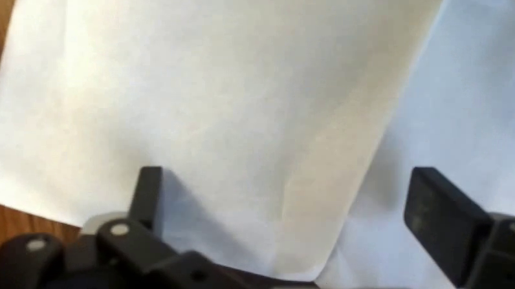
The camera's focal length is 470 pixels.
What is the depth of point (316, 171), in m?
0.167
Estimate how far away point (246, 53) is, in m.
0.152
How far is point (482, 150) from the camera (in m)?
0.171
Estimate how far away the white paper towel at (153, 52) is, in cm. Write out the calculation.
Physical span ≈ 12.6 cm
Edge pixels: (12, 16), (390, 115)
Apparent span = √((390 - 12)² + (115 - 16)²) = 391 px
Depth = focal length · physical span / apparent span = 470 · 12.6 / 391 = 15.1 cm
